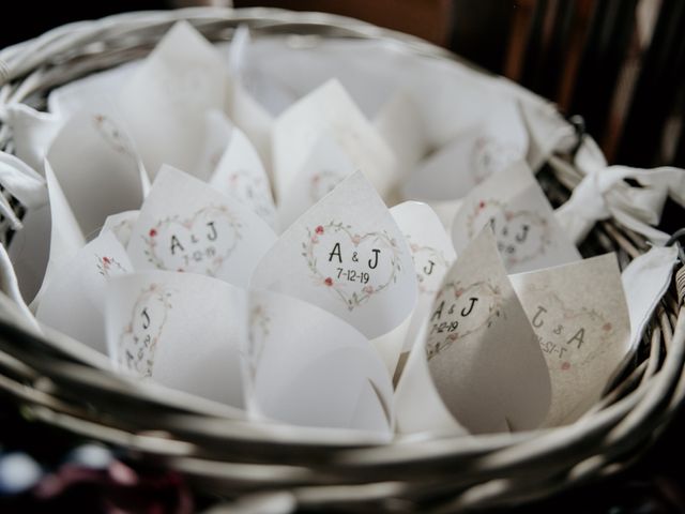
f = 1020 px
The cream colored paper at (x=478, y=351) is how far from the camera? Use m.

Its depth is about 0.508 m.

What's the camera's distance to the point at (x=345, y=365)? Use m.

Its depth is about 0.488 m.

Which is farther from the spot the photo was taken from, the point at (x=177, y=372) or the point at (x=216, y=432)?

The point at (x=177, y=372) is the farther one.

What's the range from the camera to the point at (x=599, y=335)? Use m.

Looks like 0.518 m.

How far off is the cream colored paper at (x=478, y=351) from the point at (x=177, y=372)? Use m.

I'd say 0.149 m.

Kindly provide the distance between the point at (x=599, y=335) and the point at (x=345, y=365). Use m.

About 0.133 m, straight-line.

